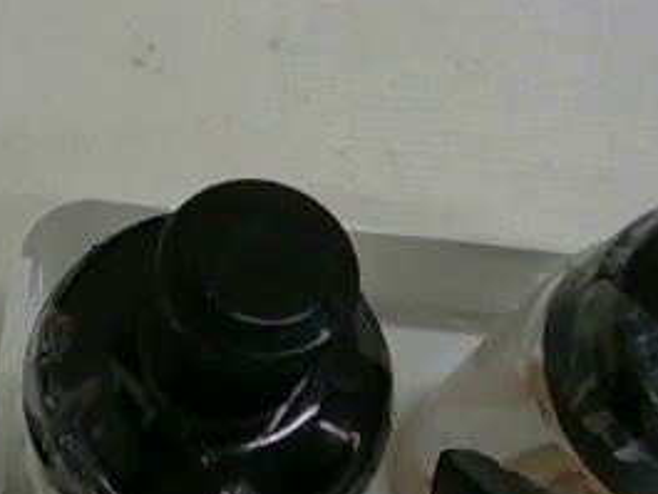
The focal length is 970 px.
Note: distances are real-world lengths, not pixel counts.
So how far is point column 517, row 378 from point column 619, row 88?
17.5 cm
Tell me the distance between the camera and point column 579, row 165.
32.2 cm
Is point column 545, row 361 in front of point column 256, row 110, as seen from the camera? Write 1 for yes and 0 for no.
1
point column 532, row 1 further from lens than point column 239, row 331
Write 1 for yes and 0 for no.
1
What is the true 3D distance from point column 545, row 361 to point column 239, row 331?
8.7 cm
